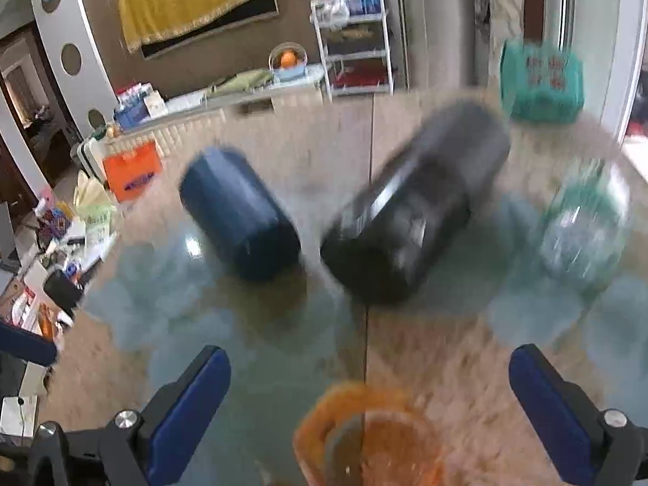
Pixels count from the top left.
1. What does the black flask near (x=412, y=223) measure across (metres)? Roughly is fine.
0.07
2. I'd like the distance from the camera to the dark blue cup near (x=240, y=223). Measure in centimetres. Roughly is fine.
22
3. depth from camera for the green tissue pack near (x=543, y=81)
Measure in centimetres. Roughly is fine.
32
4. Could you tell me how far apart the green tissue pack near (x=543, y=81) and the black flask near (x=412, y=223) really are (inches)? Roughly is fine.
11
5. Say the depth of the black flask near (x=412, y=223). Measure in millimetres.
192
